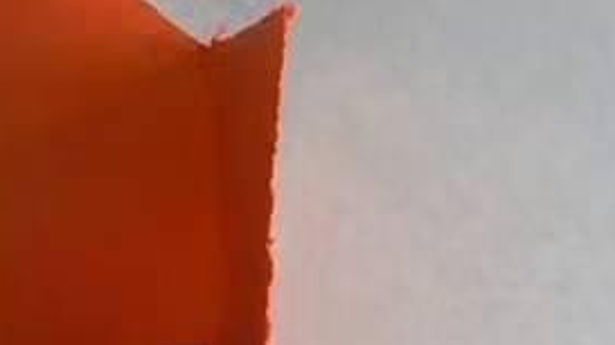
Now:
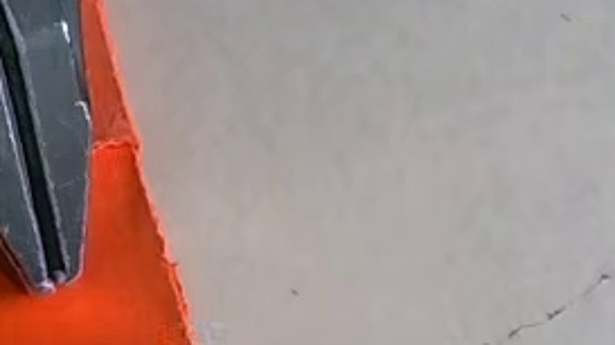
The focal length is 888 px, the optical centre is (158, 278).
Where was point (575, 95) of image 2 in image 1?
[554, 305]
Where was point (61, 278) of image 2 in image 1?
moved
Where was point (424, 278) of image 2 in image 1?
out of view
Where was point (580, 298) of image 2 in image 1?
out of view
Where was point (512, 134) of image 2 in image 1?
[505, 324]
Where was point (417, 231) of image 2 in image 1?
out of view
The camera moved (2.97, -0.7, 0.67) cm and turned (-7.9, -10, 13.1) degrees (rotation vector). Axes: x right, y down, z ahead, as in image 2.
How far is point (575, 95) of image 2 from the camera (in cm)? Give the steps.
In image 1: (554, 305)
Lens distortion: small
Without the rotation = (554, 305) rotated by (7.9, 10, -13.1) degrees = (744, 59)
Disparity in x = 744 - 575 = 169 px
Pixels from centre = 744 - 158 = 586 px
Depth = (focal length * move right - pixels from centre * move ahead) / disparity = (888 * 2.97 - 586 * 0.67) / 169 = (2637.36 - 392.62) / 169 = 2244.74 / 169 = 13.3 cm
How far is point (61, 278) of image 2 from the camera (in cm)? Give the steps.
In image 1: it moved, so can't triangulate
Estimated depth ≈ 10.6 cm
